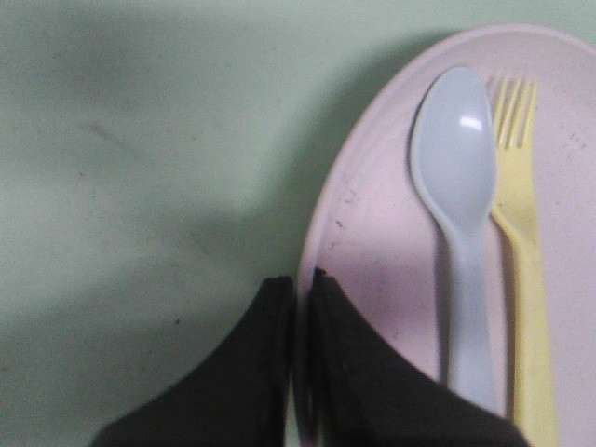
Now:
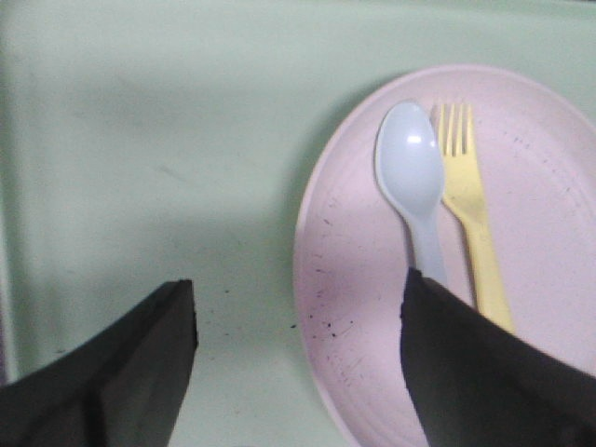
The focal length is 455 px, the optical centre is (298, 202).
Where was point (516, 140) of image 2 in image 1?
[574, 136]
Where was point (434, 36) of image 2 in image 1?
out of view
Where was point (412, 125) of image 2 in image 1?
[466, 100]
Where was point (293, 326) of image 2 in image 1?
hidden
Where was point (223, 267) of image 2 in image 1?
[179, 283]
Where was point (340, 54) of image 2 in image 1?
out of view
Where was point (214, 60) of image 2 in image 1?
out of view
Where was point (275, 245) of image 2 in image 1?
[260, 253]
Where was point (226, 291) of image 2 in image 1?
[181, 321]
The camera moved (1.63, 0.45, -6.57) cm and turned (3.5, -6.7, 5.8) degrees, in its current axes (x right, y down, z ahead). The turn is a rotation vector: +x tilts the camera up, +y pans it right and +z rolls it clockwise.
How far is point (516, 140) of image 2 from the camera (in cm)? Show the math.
In image 1: (574, 136)
Lens distortion: small
With the camera's turn undone = (574, 136) rotated by (-3.5, 6.7, -5.8) degrees = (642, 128)
Disparity in x = 642 - 516 = 126 px
Pixels from centre = 642 - 298 = 344 px
Depth = (focal length × move right - pixels from centre × move ahead) / disparity = (455 × 1.63 - 344 × (-6.57)) / 126 = (741.65 - (-2260.08)) / 126 = 3001.73 / 126 = 23.8 cm
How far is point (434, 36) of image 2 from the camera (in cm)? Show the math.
In image 1: out of view, so can't triangulate
Depth by eye ≈ 23.5 cm
